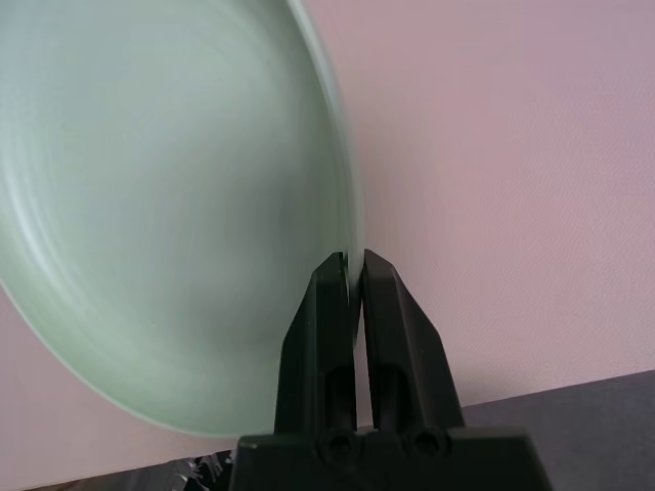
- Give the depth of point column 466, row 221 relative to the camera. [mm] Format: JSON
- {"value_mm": 133}
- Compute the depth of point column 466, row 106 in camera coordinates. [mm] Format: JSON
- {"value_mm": 131}
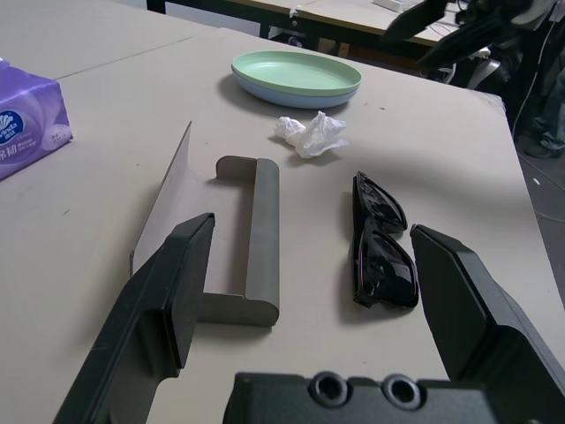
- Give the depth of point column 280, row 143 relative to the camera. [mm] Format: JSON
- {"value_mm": 394}
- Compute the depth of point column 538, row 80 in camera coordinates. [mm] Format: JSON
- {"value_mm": 1357}
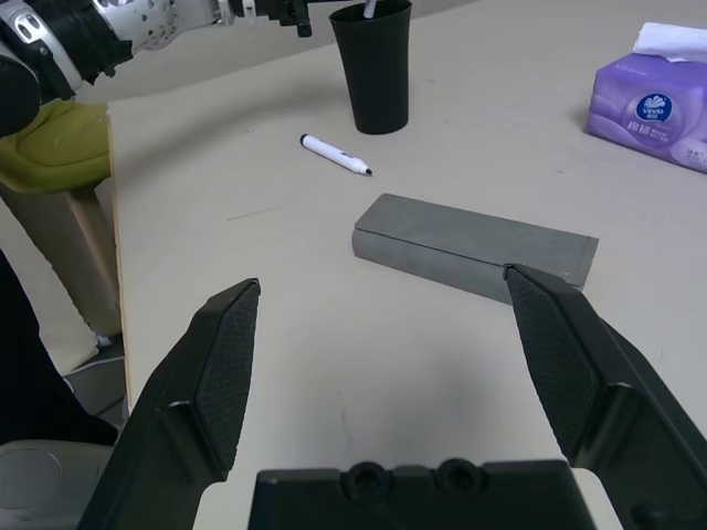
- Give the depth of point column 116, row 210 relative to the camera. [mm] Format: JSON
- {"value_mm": 450}
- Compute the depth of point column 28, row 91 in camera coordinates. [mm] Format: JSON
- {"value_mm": 327}
